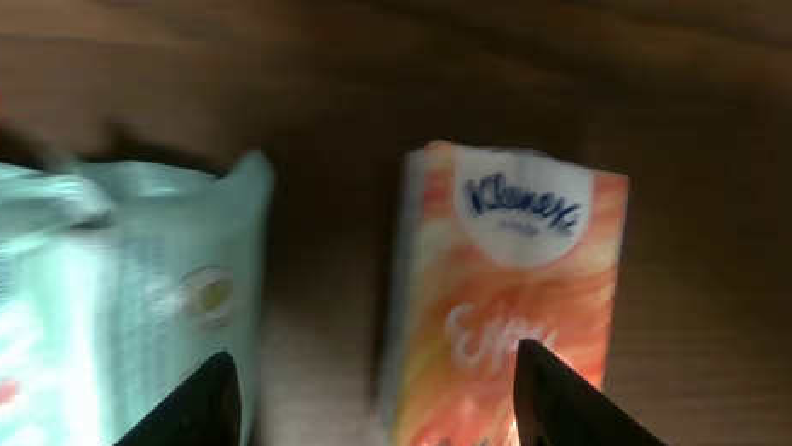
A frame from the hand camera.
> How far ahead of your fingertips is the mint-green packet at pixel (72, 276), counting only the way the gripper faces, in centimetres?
2.1
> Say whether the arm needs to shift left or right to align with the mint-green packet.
left
